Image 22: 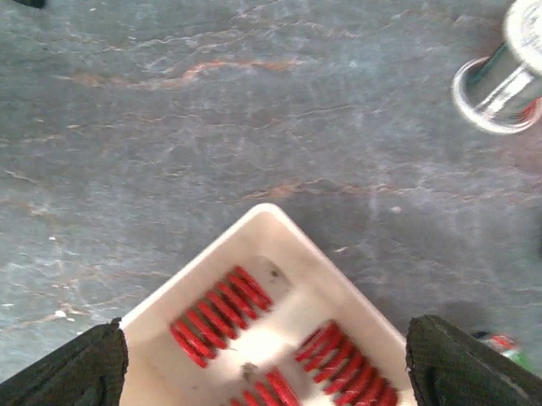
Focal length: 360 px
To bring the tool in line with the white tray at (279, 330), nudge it right.
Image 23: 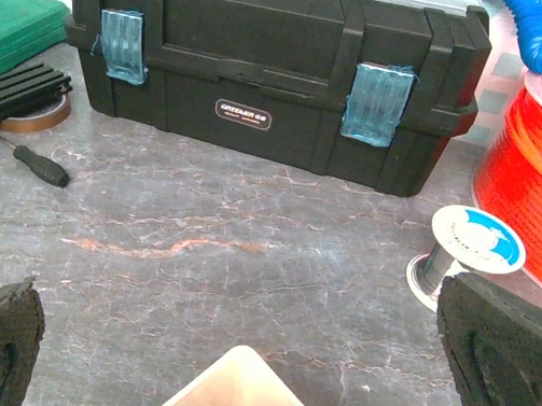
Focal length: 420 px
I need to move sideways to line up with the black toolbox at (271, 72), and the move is 36 mm right.
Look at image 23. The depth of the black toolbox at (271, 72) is 381 mm.
